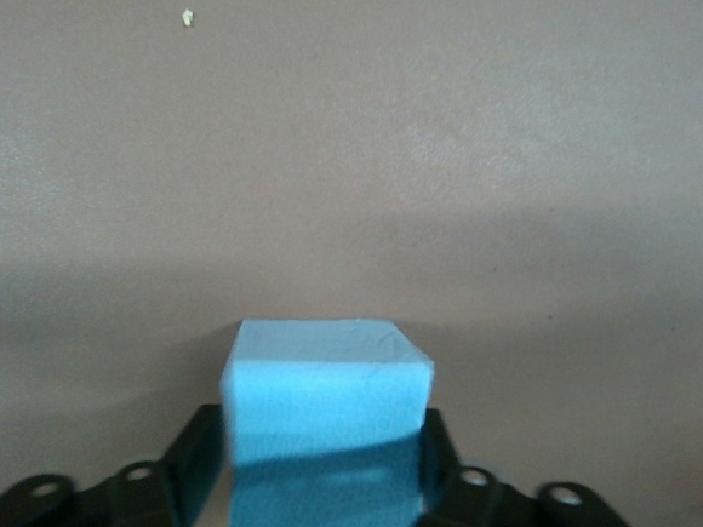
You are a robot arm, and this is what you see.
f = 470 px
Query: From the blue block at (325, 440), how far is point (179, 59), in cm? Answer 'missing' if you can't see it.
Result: Approx. 13.8 cm.
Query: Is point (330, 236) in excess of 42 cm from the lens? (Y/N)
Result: N.
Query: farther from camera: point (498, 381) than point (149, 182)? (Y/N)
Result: Y.
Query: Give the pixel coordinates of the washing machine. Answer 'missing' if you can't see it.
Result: missing
